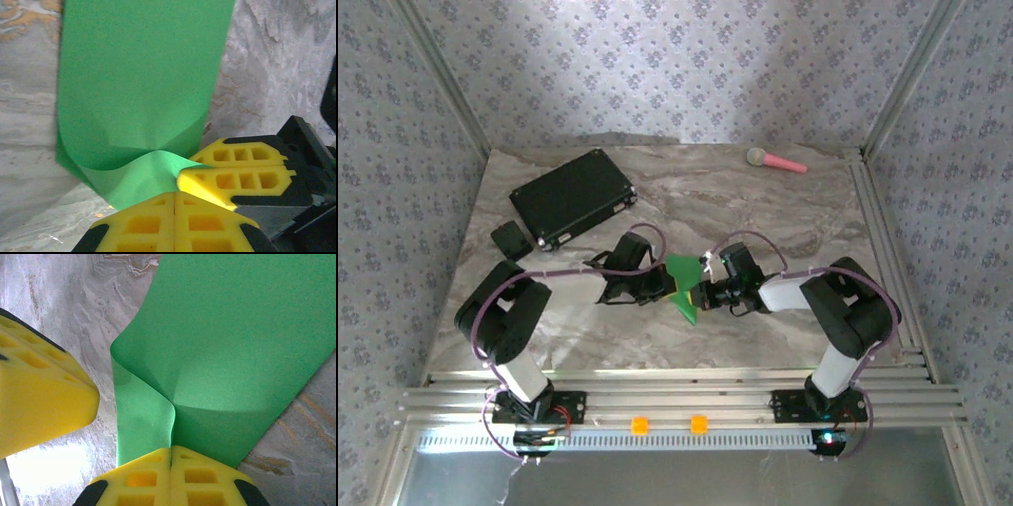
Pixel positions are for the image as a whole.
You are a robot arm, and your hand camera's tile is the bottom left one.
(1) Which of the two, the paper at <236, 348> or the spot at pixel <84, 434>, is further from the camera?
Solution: The spot at pixel <84, 434> is the farther one.
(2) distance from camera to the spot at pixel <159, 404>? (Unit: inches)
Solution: That's 4.2 inches.
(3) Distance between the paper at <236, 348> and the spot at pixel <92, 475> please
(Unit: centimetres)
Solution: About 12.5 centimetres apart.
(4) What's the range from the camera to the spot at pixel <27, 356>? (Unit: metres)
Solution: 0.077 metres, roughly.
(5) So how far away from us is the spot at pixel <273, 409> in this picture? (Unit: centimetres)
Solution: 7.3 centimetres.
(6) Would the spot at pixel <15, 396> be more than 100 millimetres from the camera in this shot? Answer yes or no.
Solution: No
